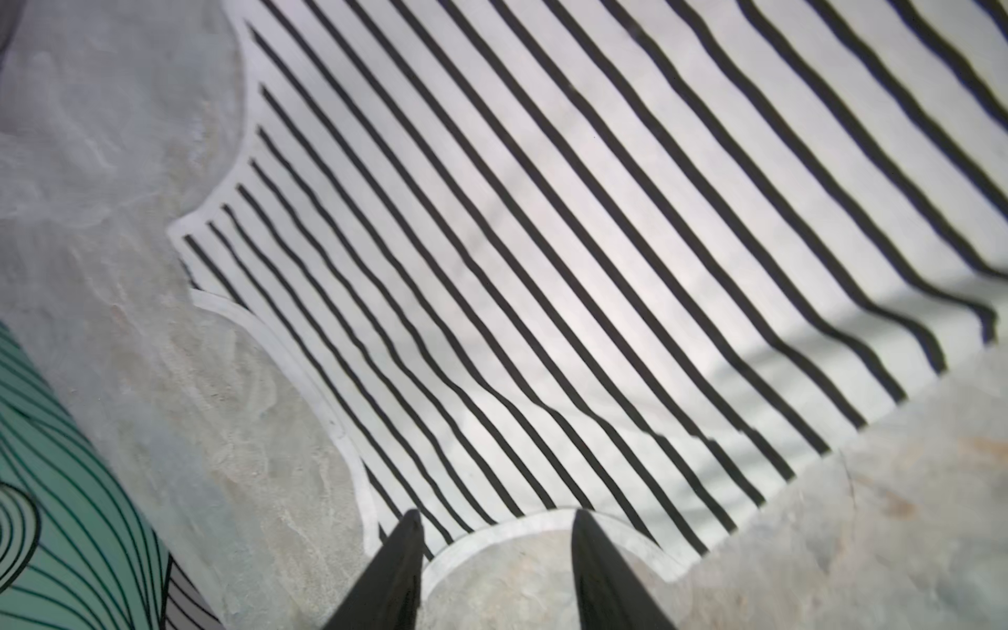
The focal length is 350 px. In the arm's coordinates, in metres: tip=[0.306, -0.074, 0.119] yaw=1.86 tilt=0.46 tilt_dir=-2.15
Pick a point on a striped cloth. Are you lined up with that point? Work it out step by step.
Striped cloth: pixel (596, 245)
Where the gripper would land: (553, 394)
Error right in the picture ≈ 0.021 m
Error up in the picture ≈ 0.077 m
Picture right, in the arm's axes = (cos(yaw), sin(yaw)) = (cos(1.86), sin(1.86)) = (-0.285, 0.958)
Picture up, in the arm's axes = (-sin(yaw), cos(yaw)) = (-0.958, -0.285)
Move = error right · picture right + error up · picture up = 0.021 · (-0.285, 0.958) + 0.077 · (-0.958, -0.285) = (-0.080, -0.002) m
New position = tip + move = (0.306, -0.074) + (-0.080, -0.002) = (0.226, -0.076) m
Distance to move = √((-0.080)² + (-0.002)²) = 0.080 m
Lined up (within 0.02 m)? 0.080 ≥ 0.02, so no
